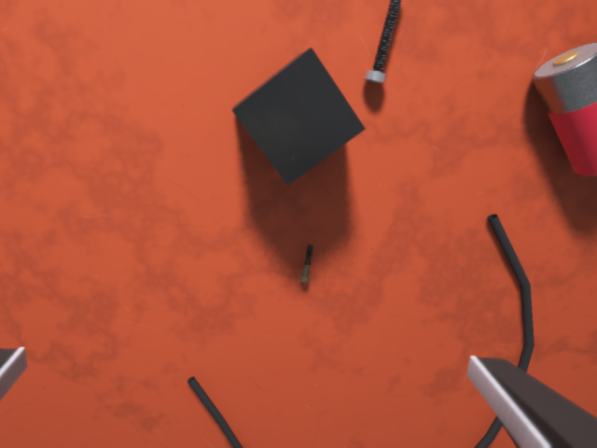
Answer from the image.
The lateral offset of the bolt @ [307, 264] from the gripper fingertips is 3.0 centimetres to the right.
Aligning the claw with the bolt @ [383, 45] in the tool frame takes 5.7 centimetres to the right and 8.1 centimetres up.
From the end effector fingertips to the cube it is 9.6 centimetres.
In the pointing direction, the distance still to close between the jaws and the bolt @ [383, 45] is 10.8 centimetres.
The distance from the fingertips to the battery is 17.5 centimetres.
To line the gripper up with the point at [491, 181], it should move 11.7 centimetres to the right and 2.1 centimetres up.
